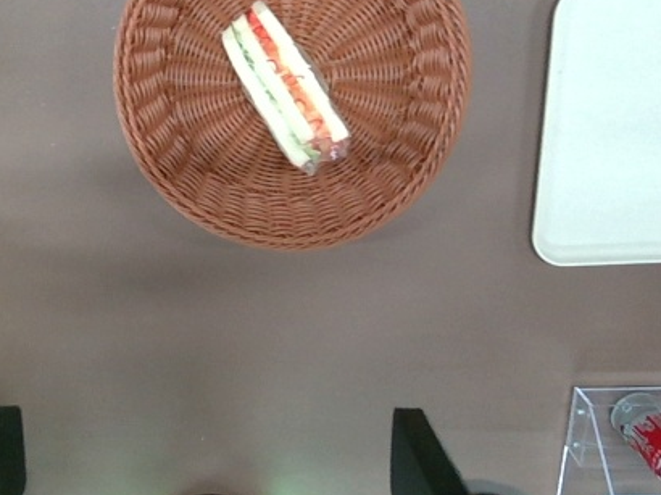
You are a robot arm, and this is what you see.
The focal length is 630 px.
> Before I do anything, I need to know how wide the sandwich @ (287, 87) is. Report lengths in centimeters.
In reality, the sandwich @ (287, 87) is 4.9 centimeters wide.
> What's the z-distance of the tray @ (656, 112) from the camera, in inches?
The tray @ (656, 112) sits 22.3 inches from the camera.
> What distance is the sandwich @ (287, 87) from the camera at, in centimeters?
Relative to the camera, the sandwich @ (287, 87) sits at a depth of 47.5 centimeters.
